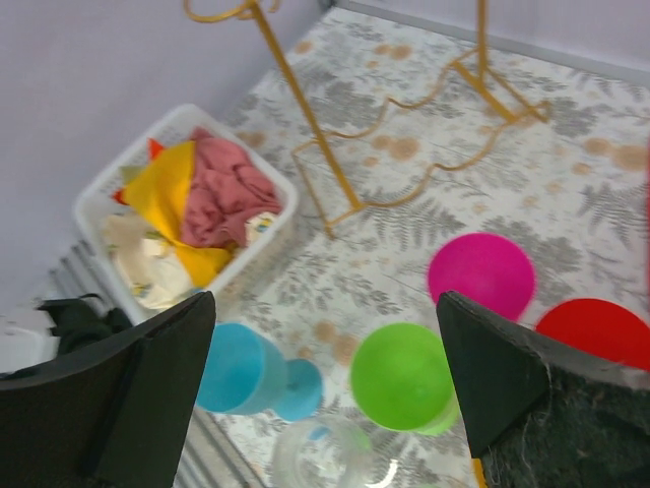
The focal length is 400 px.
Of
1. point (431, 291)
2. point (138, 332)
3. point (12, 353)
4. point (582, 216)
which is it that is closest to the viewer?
point (138, 332)

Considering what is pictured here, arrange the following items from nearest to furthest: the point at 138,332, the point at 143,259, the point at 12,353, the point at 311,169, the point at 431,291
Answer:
the point at 138,332, the point at 431,291, the point at 12,353, the point at 143,259, the point at 311,169

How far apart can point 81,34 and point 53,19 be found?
0.125 feet

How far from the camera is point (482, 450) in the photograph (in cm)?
10.7

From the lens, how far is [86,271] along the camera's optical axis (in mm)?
725

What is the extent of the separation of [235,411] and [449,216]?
362mm

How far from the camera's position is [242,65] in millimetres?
821

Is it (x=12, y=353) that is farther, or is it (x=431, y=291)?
(x=12, y=353)

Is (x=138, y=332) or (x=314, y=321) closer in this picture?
(x=138, y=332)

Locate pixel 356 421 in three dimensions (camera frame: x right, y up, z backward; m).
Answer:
(0.033, -0.201, -0.461)

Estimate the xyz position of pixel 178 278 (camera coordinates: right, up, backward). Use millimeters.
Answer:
(-183, -36, -484)

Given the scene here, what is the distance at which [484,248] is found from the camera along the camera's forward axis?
34.6cm

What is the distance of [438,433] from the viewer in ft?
1.402

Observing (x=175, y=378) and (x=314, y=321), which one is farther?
(x=314, y=321)

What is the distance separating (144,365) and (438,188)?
0.521m

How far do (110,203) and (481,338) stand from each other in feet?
2.294

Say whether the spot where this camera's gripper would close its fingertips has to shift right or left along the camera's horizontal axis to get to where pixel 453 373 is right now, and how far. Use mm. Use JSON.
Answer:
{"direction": "right", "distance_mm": 43}

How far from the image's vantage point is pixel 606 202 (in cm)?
47.6

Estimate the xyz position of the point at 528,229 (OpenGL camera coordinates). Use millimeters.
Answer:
(250, 24, -493)

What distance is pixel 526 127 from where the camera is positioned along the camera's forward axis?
557mm

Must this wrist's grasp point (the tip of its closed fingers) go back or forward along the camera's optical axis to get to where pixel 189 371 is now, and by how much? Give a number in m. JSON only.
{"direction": "back", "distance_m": 0.028}

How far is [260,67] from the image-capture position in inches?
33.64

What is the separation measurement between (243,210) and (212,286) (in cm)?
10.2

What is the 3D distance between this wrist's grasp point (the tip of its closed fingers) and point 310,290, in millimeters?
410

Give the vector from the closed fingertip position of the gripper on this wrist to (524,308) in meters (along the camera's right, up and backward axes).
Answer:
(0.151, -0.027, -0.153)

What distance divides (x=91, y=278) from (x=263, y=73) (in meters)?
0.533

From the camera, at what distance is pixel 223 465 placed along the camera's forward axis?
1.602 feet
